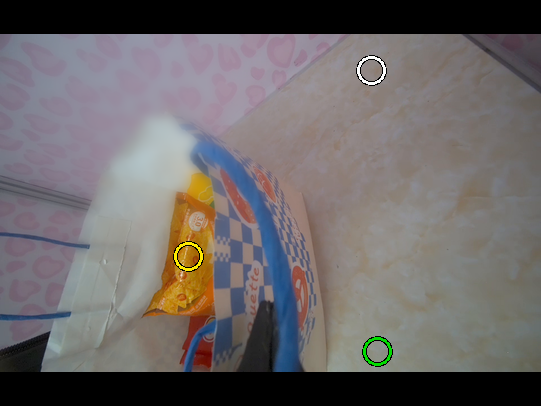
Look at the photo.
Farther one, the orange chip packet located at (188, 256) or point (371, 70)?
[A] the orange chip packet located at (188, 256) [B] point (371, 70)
[B]
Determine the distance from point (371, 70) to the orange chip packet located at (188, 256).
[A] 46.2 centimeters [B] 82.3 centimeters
[A]
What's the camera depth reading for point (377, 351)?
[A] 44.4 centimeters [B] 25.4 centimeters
[B]
